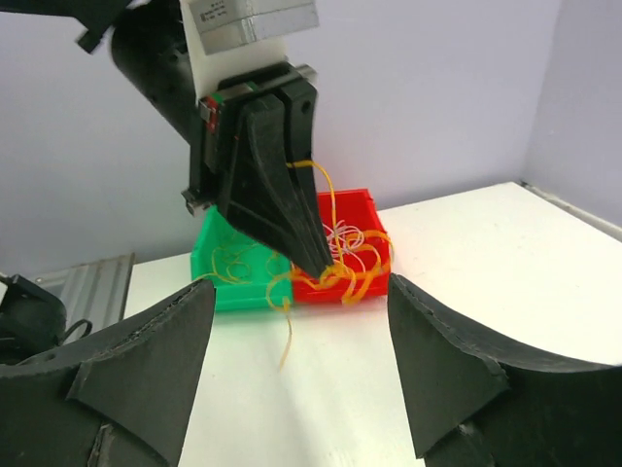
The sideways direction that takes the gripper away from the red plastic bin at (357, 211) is left.
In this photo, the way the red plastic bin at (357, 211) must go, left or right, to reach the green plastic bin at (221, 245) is left.
